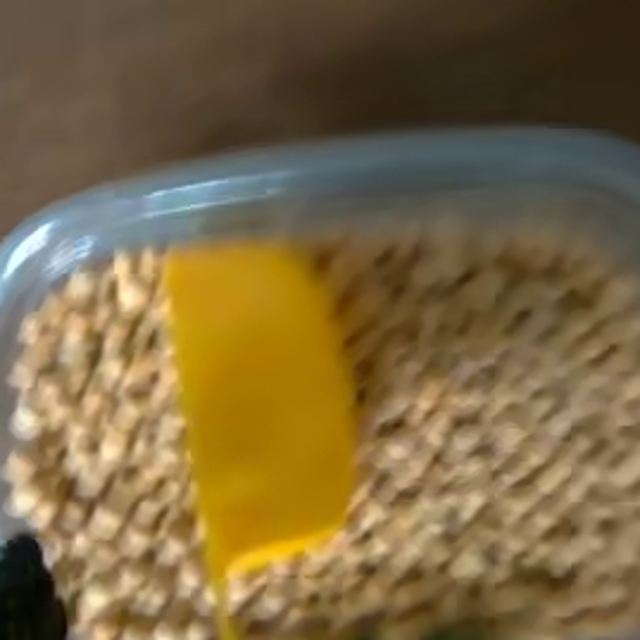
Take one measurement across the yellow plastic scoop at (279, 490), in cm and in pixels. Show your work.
Actual size ≈ 3.3 cm
Endpoints: (193, 503), (355, 479)
Size in the image = sqrt((355 - 193)^2 + (503 - 479)^2) = 164 px
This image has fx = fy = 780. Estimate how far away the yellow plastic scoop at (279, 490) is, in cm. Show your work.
Distance = focal length * actual size / size in the image = 780 * 3.3 / 164 = 15.7 cm
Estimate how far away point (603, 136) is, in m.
0.202
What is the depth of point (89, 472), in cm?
16.7
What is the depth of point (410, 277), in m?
0.160
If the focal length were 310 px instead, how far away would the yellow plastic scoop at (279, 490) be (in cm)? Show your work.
Distance = focal length * actual size / size in the image = 310 * 3.3 / 164 = 6.2 cm
